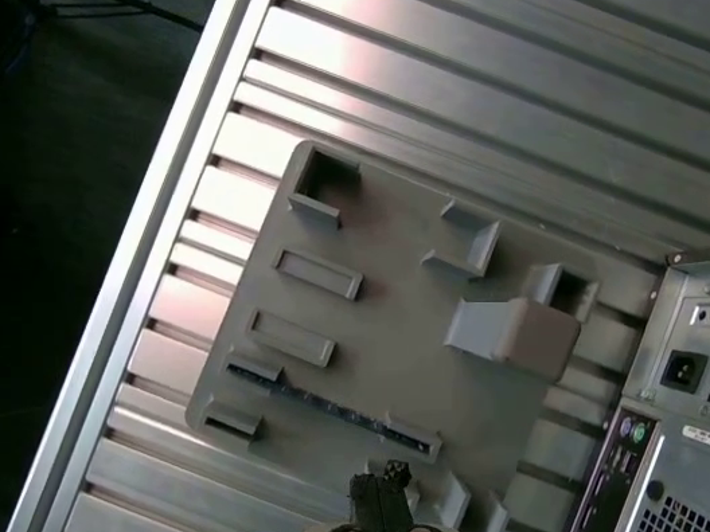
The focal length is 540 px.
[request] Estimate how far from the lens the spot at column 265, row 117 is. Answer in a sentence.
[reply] Measured from the camera, the spot at column 265, row 117 is 371 millimetres away.
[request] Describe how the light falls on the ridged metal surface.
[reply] The light reflects off the ridged metal unevenly, leaving bright glare toward the upper left.
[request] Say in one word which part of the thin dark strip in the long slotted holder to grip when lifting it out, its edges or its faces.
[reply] Edges
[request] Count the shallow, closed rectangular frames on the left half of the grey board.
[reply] There are two shallow rectangular frames.
